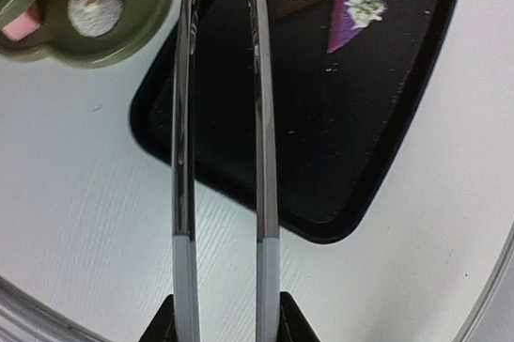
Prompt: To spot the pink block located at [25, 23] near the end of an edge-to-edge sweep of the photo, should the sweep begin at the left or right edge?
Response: right

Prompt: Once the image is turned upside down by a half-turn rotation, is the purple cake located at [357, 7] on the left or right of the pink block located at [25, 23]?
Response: left

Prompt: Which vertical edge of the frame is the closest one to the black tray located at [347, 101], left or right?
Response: right

